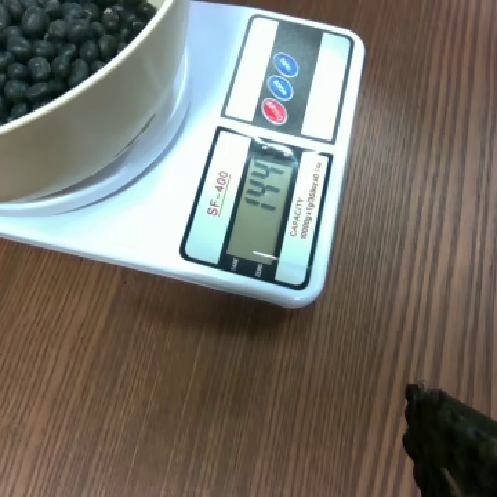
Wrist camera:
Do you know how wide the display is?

0.019 m

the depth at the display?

0.198 m

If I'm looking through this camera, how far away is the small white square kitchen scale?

0.198 m

